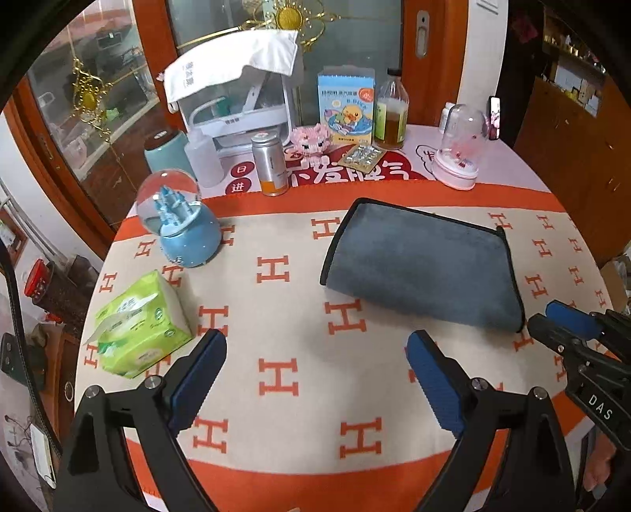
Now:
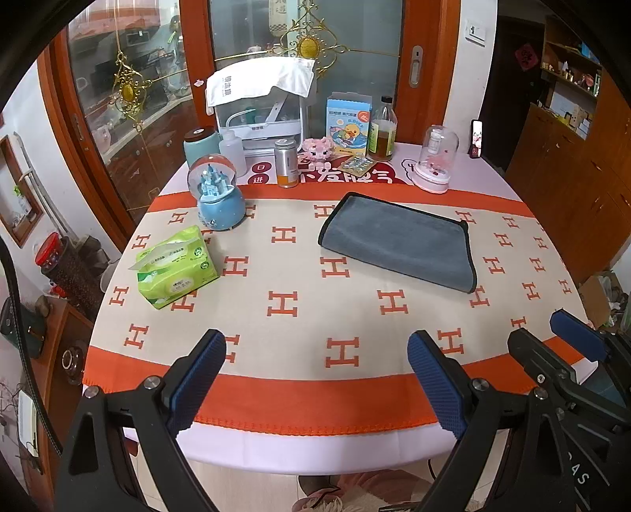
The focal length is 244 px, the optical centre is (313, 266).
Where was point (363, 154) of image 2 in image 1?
[368, 141]
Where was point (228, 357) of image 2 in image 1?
[218, 445]
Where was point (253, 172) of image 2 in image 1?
[232, 177]
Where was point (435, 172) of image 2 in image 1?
[461, 164]
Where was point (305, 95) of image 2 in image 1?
[287, 72]
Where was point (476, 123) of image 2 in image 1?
[494, 100]
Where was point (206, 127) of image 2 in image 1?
[169, 128]
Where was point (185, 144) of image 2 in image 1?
[146, 153]
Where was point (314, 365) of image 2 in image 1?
[325, 456]
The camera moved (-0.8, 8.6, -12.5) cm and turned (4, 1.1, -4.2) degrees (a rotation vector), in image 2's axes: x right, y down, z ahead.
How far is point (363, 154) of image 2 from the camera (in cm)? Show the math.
Match in image 1: (368, 141)
Lens distortion: too large to triangulate
Depth by eye ≈ 66.4 cm
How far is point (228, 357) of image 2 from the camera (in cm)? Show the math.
Match in image 1: (218, 445)
Lens distortion: too large to triangulate
Depth by eye ≈ 32.1 cm
